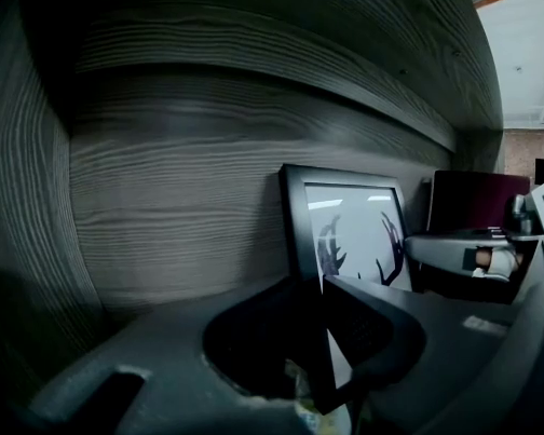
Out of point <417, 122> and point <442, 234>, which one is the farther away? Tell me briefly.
point <417, 122>
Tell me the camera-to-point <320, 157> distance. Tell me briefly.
The depth is 135 mm.
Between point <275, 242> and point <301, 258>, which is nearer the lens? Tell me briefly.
Point <301, 258> is closer to the camera.
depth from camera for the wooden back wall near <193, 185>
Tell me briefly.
The camera is 112 mm from the wooden back wall near <193, 185>.
